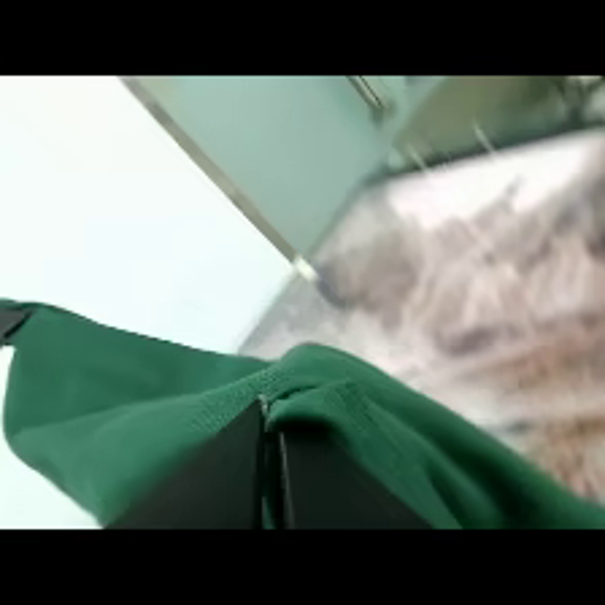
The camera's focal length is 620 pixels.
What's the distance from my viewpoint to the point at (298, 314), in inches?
Approximately 45.9 inches.
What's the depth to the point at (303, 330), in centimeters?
Approximately 111.0 centimeters.
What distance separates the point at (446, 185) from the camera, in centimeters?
Approximately 110.0 centimeters.
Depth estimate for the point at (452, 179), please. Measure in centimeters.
Approximately 110.0 centimeters.
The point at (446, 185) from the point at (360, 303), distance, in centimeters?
Approximately 28.0 centimeters.
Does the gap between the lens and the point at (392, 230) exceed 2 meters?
No.
